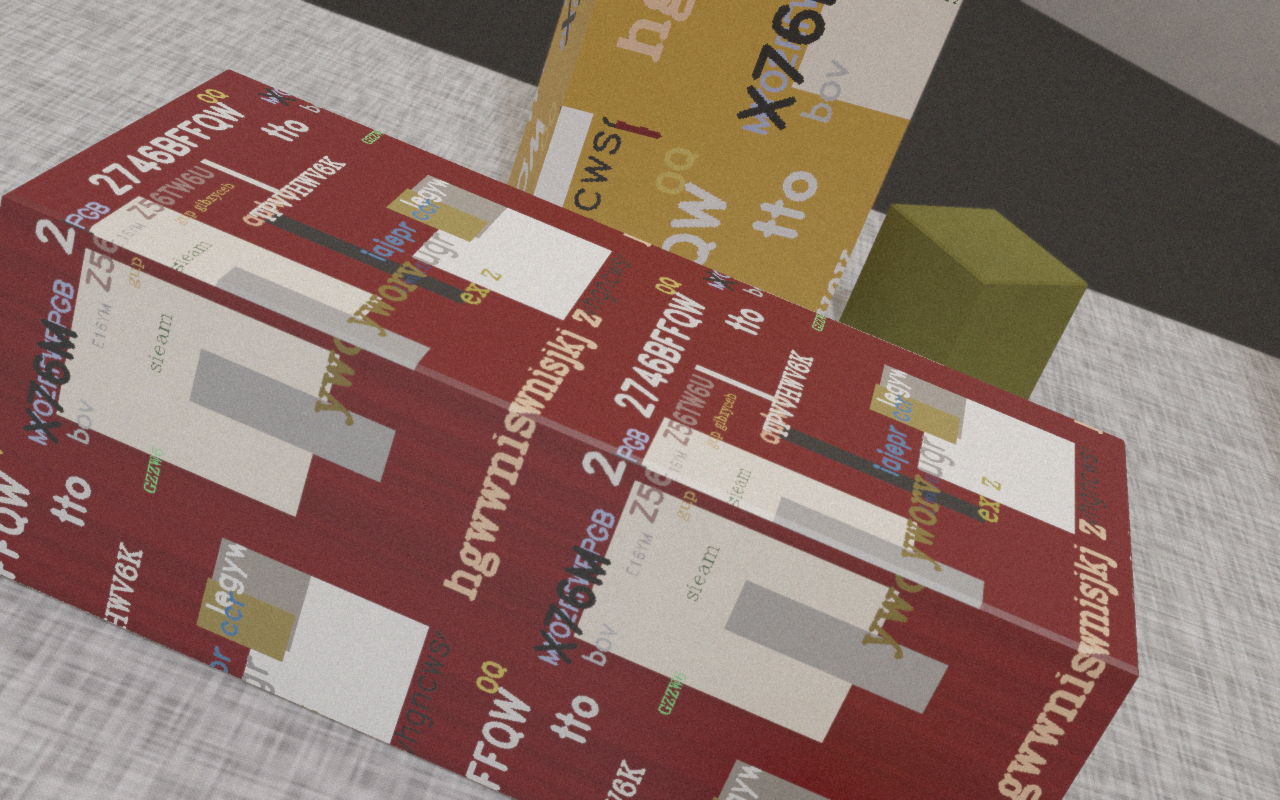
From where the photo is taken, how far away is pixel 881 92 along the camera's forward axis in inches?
16.90

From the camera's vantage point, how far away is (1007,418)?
0.988 feet

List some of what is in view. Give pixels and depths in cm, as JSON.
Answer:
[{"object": "box", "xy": [537, 481], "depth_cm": 25.3}]

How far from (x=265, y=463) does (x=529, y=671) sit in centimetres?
5.4

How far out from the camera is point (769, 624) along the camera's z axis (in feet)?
0.836

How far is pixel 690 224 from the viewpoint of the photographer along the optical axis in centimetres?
44.3

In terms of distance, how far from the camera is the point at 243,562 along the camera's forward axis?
0.274m

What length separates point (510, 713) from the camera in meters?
0.274

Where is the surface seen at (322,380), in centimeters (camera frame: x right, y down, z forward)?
(-4.9, -0.3, 25.5)

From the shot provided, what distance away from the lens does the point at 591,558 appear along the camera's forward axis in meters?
0.257

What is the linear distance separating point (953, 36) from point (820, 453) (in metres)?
3.243

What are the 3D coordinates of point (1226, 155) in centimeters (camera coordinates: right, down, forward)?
(116.4, -48.5, 327.1)

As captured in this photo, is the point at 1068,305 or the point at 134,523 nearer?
the point at 134,523

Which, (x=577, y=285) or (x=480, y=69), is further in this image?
(x=480, y=69)

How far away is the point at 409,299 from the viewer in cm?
26.6

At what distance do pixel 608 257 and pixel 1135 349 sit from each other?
0.985ft

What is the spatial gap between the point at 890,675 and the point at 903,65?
8.55 inches

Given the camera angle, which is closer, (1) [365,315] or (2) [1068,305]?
(1) [365,315]
